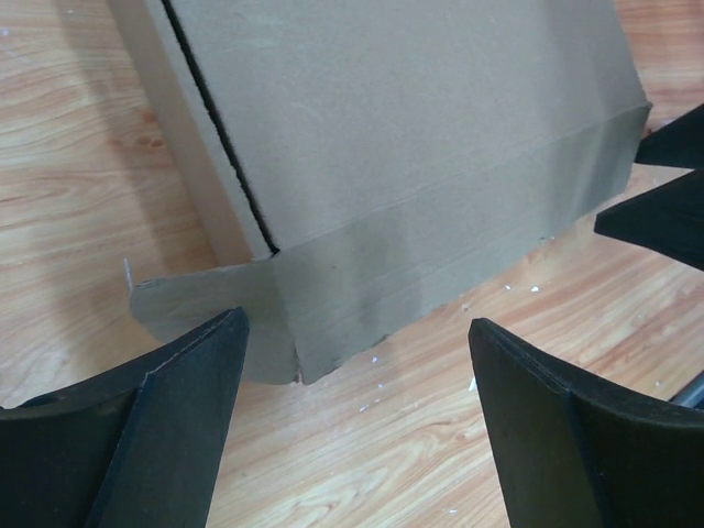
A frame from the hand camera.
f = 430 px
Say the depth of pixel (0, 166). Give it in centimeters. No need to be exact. I'd estimate 16 centimeters.
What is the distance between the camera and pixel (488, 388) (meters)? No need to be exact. Maybe 0.13 meters.
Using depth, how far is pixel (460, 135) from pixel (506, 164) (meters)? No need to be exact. Estimated: 0.03 meters.
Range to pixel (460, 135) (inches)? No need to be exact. 7 inches from the camera.
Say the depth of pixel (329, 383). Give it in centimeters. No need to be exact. 22 centimeters, roughly.
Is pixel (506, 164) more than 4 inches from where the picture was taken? yes
